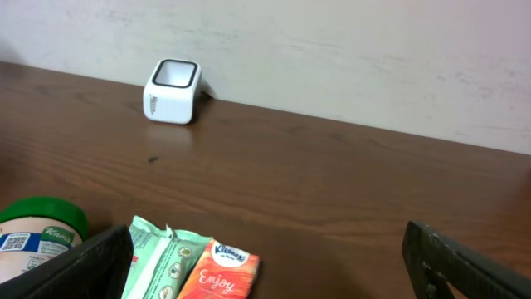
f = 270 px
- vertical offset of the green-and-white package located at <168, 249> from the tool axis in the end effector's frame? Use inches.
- down 4.2 inches
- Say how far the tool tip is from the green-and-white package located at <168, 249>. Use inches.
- 6.7 inches
